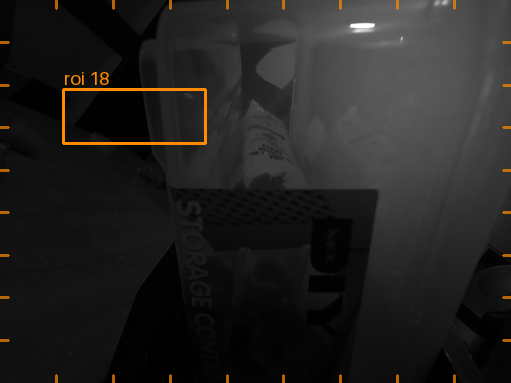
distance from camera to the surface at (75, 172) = 0.614 m
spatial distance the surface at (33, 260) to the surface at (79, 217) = 0.147 m
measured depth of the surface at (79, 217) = 0.449 m
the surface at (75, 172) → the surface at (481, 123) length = 0.673 m
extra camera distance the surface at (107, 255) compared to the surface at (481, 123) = 0.339 m
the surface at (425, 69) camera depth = 0.084 m
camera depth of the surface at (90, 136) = 0.976 m
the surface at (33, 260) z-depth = 0.309 m
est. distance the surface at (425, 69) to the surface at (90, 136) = 1.058 m
